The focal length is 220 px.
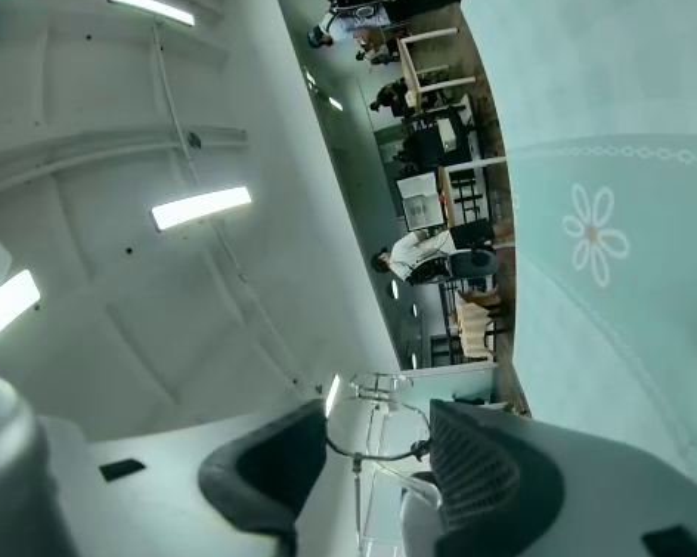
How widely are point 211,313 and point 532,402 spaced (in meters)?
3.30

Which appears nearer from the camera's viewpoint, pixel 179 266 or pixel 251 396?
pixel 179 266

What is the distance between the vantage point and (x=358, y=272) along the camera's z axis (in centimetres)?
395.9

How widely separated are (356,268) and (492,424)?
152.71 inches

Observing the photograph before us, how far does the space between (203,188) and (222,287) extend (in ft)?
4.47

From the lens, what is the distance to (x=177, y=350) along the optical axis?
87.47 inches

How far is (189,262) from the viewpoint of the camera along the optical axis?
100.99 inches

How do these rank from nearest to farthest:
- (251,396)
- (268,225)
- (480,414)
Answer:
(480,414) → (251,396) → (268,225)

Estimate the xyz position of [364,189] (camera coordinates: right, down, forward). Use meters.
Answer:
(0.349, -2.171, 5.277)

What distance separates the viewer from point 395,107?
10.785 ft

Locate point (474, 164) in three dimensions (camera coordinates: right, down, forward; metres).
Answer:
(1.235, -1.174, 1.910)

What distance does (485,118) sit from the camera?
2014 mm

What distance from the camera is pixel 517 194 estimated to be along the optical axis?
458 millimetres

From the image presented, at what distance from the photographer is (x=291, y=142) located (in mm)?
3296

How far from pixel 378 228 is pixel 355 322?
8.100 feet

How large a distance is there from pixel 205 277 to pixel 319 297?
6.824 feet

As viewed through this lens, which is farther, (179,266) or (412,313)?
(412,313)

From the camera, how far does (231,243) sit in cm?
310.8

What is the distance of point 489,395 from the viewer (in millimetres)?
3547

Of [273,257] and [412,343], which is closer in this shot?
[273,257]

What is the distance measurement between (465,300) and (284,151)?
362.0 cm

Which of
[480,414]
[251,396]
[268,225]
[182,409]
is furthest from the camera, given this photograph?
[268,225]

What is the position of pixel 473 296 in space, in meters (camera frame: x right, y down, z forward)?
(1.796, 0.240, 2.898)
